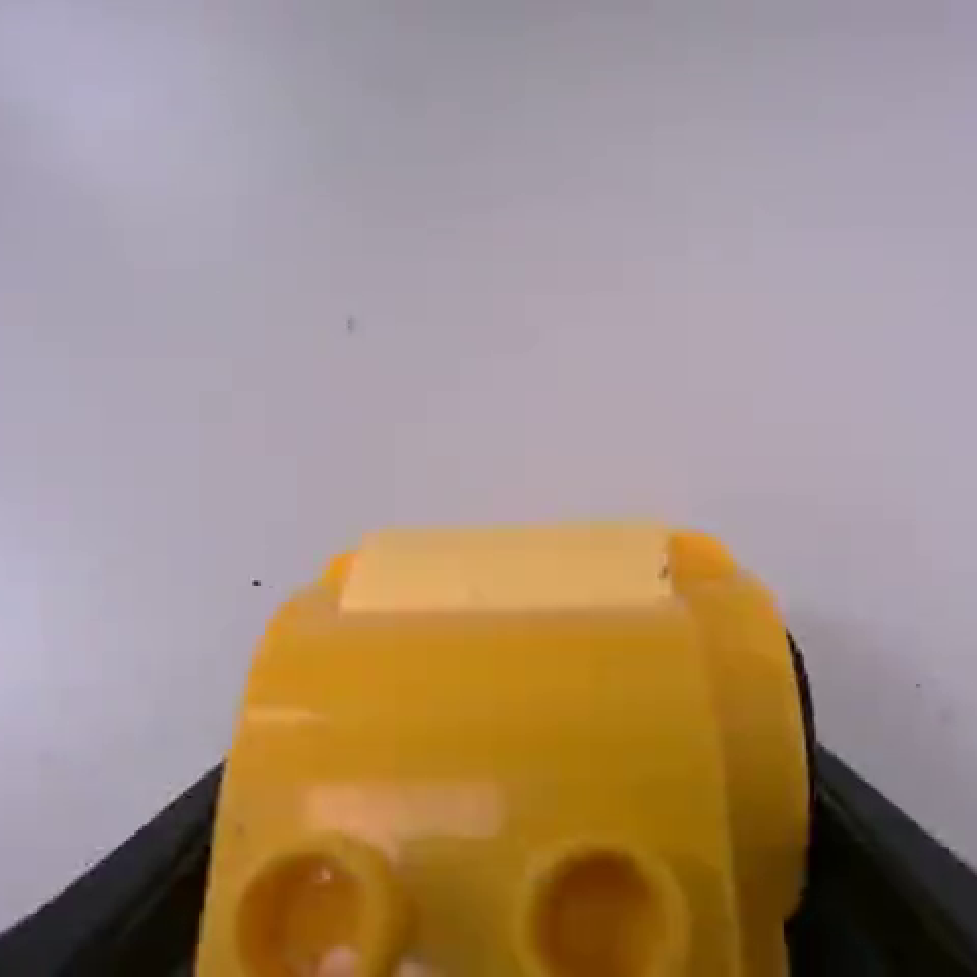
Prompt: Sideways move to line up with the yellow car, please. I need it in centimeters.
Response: 0.4 cm left

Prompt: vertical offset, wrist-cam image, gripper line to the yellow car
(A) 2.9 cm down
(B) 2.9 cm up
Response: (B)

